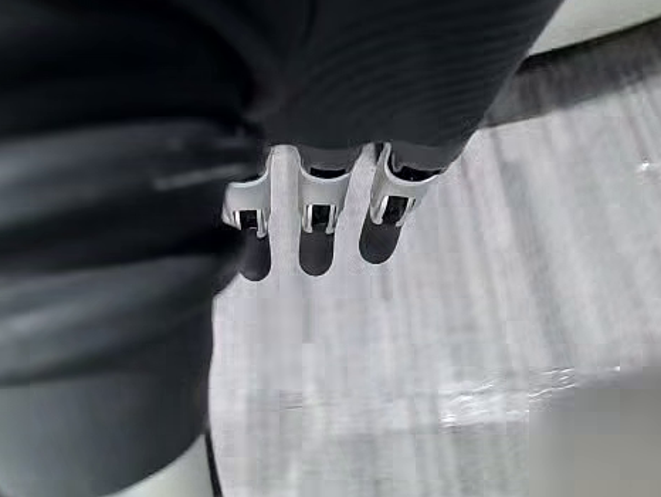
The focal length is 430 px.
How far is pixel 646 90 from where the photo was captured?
1.993ft

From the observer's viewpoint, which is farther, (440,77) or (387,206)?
(387,206)

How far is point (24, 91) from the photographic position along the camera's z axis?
0.133 feet

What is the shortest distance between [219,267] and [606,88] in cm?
70.7

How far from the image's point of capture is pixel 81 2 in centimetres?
4.1

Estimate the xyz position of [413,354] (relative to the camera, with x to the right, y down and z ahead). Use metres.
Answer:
(0.102, 0.132, 0.530)

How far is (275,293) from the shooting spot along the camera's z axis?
2.015 feet

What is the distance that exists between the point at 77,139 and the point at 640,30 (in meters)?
0.795

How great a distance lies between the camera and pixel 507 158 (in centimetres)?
61.7

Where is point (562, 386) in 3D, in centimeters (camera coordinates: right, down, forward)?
(25.2, 15.2, 47.9)

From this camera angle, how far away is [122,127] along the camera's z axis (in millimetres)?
47

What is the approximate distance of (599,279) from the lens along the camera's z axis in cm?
52.1

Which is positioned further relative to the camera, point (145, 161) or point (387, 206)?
point (387, 206)

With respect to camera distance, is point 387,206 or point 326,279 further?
point 326,279

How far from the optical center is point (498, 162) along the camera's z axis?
2.024ft

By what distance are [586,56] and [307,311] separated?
0.520m

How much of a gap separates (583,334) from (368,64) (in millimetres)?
527

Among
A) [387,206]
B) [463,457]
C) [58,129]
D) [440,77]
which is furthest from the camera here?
[463,457]

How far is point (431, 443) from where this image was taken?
481 mm

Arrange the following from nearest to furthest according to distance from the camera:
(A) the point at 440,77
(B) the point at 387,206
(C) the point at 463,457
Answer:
(A) the point at 440,77 → (B) the point at 387,206 → (C) the point at 463,457

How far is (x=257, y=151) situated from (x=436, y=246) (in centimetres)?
54.2

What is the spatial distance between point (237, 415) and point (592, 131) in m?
0.593

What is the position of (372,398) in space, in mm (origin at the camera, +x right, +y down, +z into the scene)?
(51, 185, 518)
